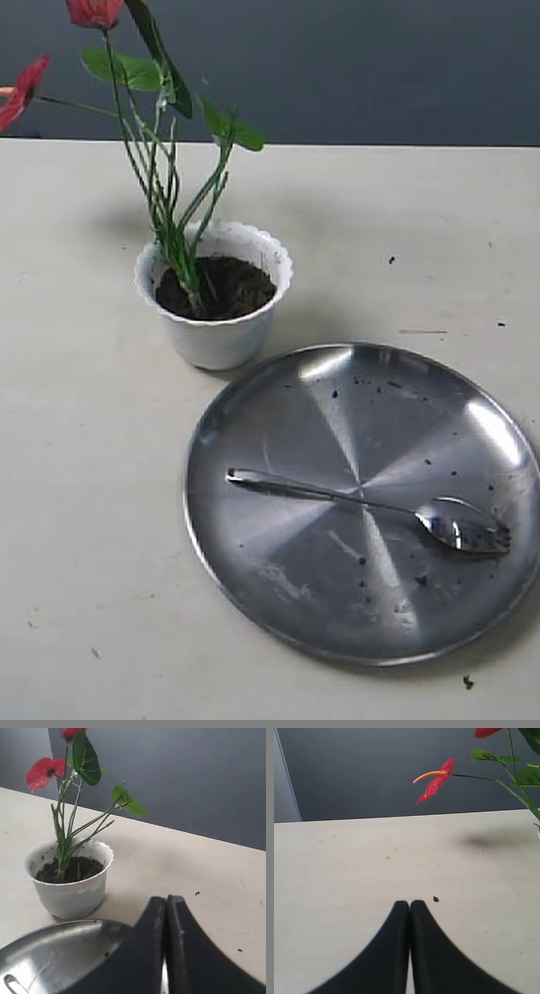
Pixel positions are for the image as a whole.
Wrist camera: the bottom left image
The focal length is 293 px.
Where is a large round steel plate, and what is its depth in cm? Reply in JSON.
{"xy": [56, 952], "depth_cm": 37.2}
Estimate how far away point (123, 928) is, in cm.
40.0
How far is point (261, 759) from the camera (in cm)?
80.1
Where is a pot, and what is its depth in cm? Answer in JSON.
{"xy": [71, 887], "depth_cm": 37.6}
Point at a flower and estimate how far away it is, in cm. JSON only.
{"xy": [46, 771], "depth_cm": 57.2}
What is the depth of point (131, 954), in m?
0.075
